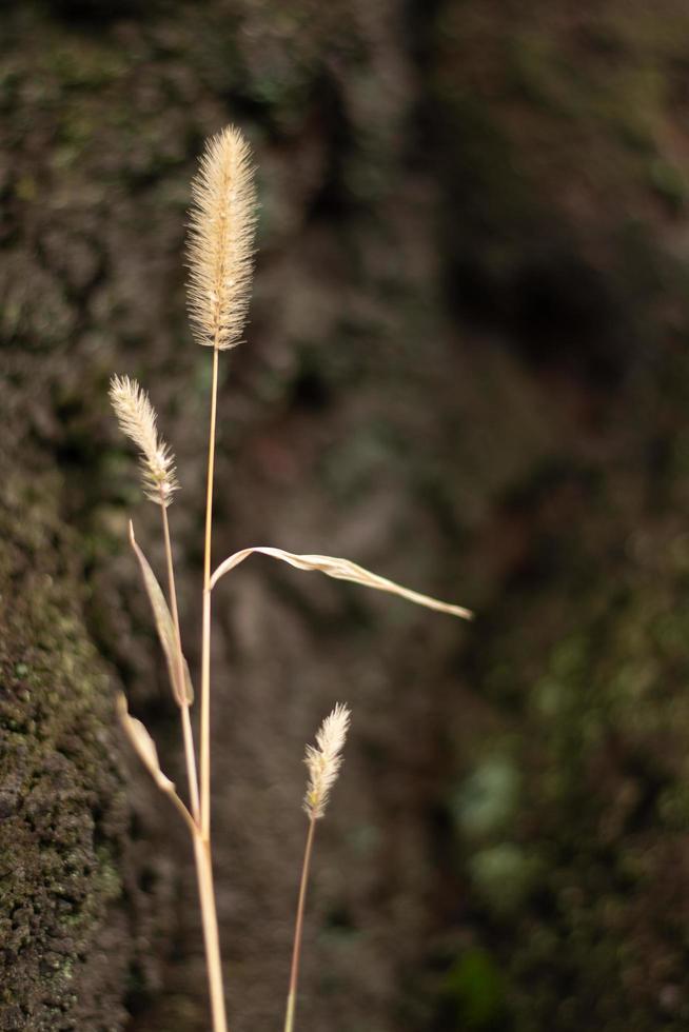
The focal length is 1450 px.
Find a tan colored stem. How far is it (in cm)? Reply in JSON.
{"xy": [205, 637], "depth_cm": 34.3}
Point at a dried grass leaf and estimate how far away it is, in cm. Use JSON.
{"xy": [343, 575], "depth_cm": 37.5}
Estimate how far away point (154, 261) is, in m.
0.491
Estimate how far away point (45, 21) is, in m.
0.467
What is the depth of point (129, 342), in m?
0.487
